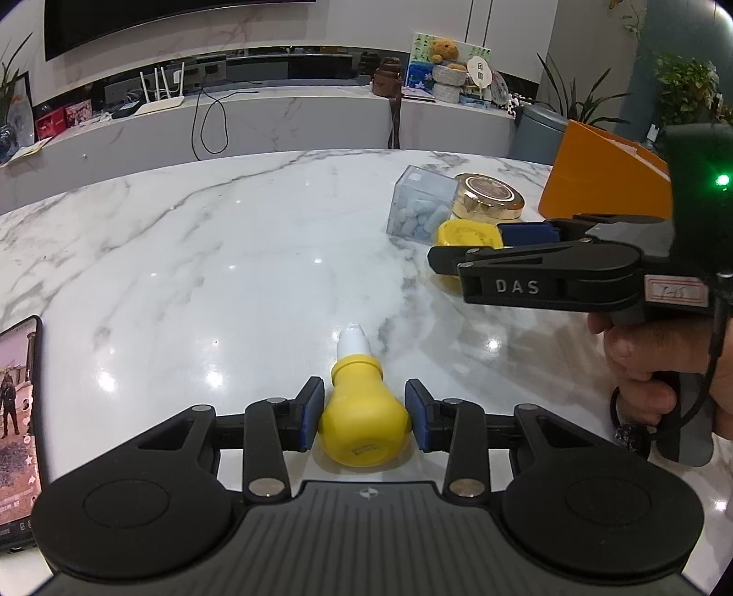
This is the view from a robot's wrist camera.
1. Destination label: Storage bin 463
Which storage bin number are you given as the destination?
The destination is storage bin 463.
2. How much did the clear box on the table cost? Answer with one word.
Unknown
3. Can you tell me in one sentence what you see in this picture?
A marble-patterned tabletop has small objects on it, with black gripper jaws around a yellow bulb-shaped item in front, a hand holding another black gripper on the right, and a shelf with assorted items behind.
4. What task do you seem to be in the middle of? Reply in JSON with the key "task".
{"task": "handling small objects on a table with two grippers"}
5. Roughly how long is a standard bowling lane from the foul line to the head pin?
About 18 metres (60 feet)
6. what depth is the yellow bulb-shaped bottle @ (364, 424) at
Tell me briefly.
The depth of the yellow bulb-shaped bottle @ (364, 424) is 116 mm.
